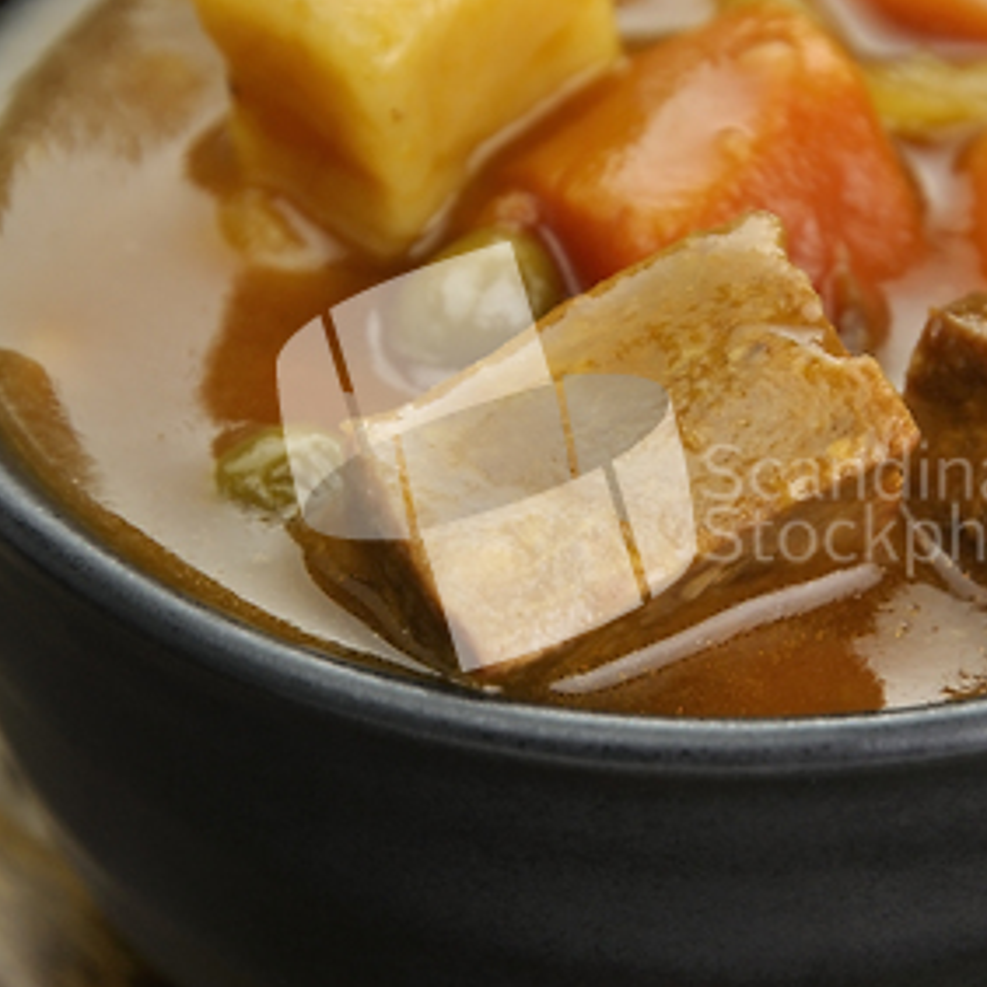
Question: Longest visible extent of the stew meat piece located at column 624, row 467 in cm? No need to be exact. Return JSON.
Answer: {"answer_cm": 4}

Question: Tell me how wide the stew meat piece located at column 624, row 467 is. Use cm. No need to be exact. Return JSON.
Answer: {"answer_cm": 2}

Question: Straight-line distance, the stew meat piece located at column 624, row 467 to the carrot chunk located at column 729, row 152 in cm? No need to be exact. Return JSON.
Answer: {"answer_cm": 3}

